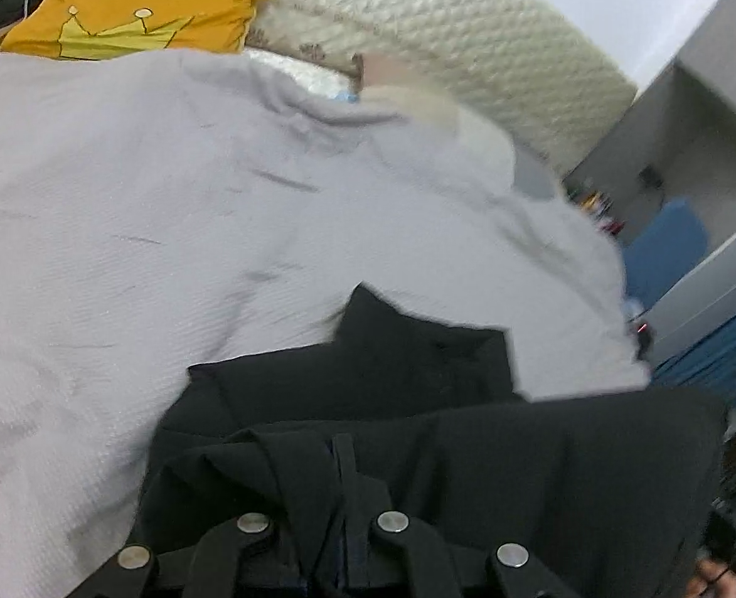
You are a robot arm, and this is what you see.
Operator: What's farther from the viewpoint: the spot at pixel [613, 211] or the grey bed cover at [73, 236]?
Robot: The spot at pixel [613, 211].
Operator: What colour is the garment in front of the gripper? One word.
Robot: Black
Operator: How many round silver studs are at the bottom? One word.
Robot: Four
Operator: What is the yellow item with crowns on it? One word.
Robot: Pillow
